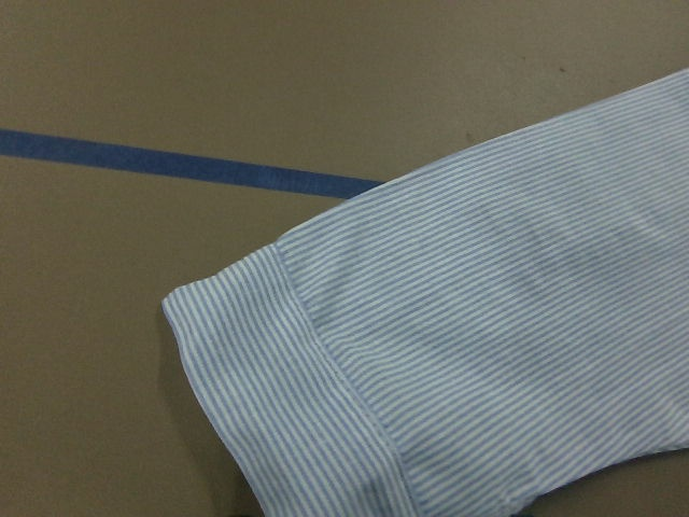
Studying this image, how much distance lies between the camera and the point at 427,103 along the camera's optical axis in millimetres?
220

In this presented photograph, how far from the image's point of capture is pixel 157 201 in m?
0.178

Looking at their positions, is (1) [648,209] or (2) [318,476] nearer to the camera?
(2) [318,476]

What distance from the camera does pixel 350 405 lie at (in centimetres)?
16.0

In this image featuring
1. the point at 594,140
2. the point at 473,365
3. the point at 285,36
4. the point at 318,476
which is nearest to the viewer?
the point at 318,476

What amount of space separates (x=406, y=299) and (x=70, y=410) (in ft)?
0.377

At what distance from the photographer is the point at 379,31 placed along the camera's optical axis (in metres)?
0.226

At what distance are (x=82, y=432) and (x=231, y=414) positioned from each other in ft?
0.148

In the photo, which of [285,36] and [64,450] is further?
[285,36]

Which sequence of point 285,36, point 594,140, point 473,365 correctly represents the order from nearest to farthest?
point 473,365
point 285,36
point 594,140

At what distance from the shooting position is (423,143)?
8.37 inches

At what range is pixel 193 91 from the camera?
0.639 ft

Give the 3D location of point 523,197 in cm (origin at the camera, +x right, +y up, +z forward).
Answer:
(7.6, 2.7, 21.3)

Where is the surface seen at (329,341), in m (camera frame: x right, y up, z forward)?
(-0.005, -0.027, 0.170)

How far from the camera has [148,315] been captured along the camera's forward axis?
165 mm

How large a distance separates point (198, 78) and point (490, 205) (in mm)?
128

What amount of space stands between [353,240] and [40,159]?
11.3 centimetres

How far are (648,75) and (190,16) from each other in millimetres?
228

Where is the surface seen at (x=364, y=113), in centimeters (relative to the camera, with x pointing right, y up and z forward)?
(0.8, 6.2, 21.0)

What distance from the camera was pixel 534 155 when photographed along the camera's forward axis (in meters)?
0.222

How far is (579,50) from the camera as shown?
0.253m

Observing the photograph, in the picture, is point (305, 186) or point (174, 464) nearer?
point (174, 464)

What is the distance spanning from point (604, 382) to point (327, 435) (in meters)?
0.114
